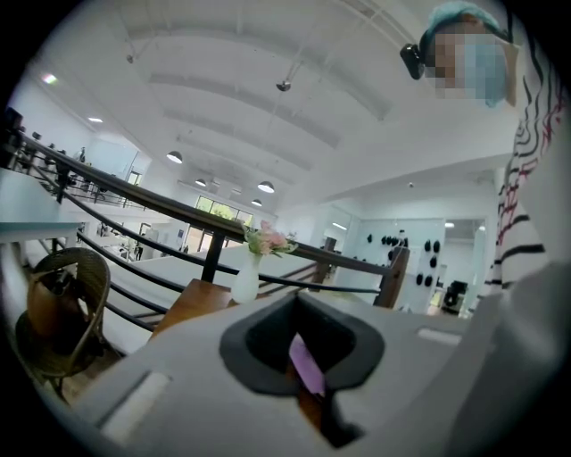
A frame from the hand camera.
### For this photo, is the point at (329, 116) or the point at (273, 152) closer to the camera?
point at (329, 116)

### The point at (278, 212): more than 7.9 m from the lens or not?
No.

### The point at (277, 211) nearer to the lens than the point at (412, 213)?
No.

